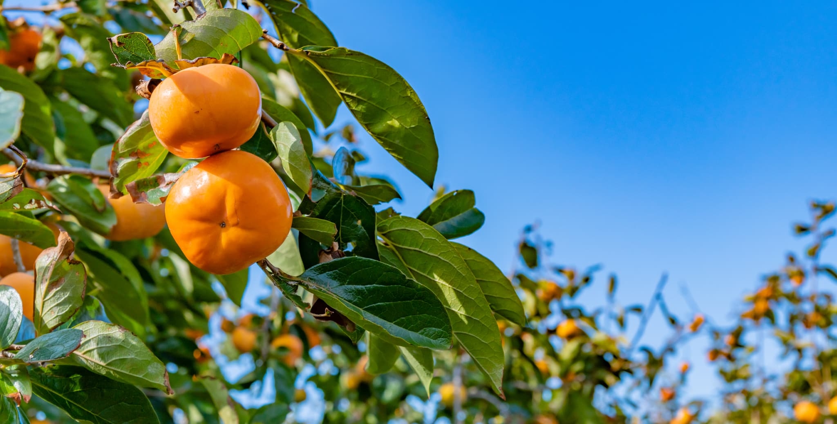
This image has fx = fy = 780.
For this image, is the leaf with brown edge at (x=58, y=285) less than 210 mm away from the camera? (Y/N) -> N
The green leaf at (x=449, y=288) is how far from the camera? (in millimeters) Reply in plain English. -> 498 mm or so.
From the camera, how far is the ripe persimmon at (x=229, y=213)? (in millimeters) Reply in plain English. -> The ripe persimmon at (x=229, y=213) sits about 416 mm away.
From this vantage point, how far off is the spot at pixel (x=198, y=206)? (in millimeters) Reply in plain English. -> Looks like 416 mm.
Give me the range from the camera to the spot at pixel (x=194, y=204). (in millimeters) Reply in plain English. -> Roughly 417 mm.
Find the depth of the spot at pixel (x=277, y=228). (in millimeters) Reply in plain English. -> It's about 424 mm away.
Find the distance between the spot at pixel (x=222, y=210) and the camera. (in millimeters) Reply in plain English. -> It's 415 mm away.
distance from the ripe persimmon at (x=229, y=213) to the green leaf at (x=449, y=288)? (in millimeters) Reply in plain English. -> Just about 155 mm.
